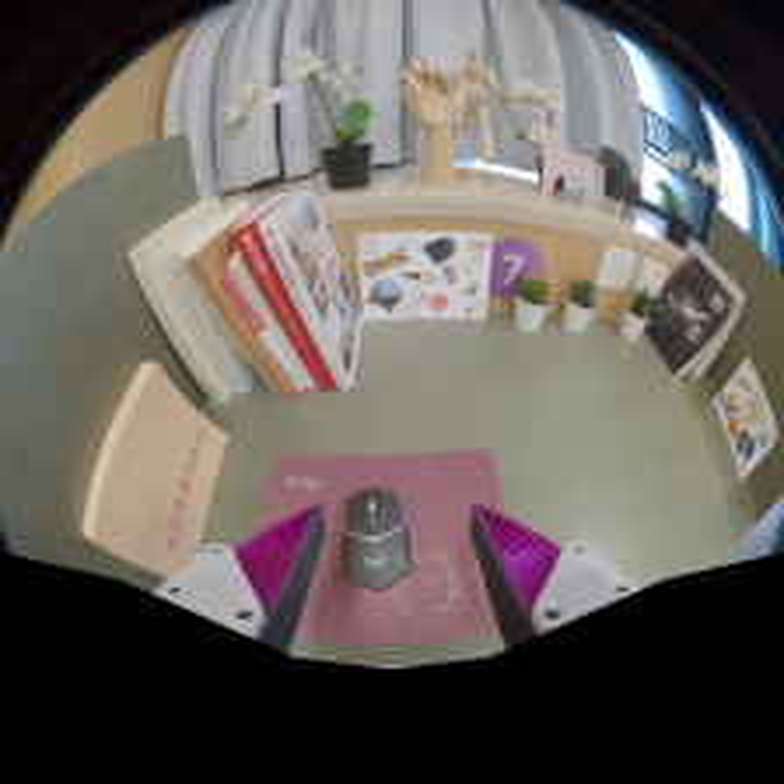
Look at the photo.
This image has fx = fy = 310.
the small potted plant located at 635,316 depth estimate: 43.9 cm.
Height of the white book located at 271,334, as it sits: 19.7 cm.
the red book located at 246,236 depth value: 24.5 cm.
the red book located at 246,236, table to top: 24.0 cm.
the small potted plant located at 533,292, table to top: 9.1 cm.
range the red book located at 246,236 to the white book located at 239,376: 21.9 cm.
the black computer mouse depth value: 25.7 cm.
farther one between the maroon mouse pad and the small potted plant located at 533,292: The small potted plant.
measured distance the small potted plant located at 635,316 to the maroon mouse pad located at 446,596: 57.6 cm.
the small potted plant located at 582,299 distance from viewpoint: 44.9 cm.
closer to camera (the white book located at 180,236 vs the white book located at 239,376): The white book located at 180,236.
